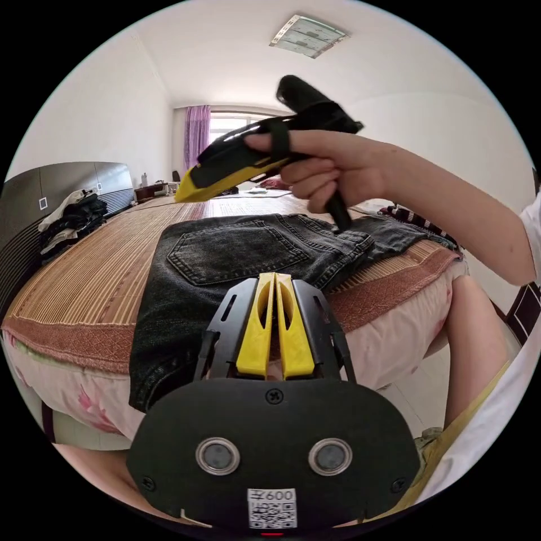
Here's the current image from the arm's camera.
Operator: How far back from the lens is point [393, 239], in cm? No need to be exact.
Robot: The camera is 60 cm from point [393, 239].
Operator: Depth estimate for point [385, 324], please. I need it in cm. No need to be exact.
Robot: It's roughly 28 cm from the lens.
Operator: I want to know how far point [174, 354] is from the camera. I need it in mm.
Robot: Maybe 158 mm.
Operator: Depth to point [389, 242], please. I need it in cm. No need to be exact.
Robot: That's 59 cm.
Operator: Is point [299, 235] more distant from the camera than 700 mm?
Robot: No
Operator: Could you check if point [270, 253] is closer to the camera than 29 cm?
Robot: No
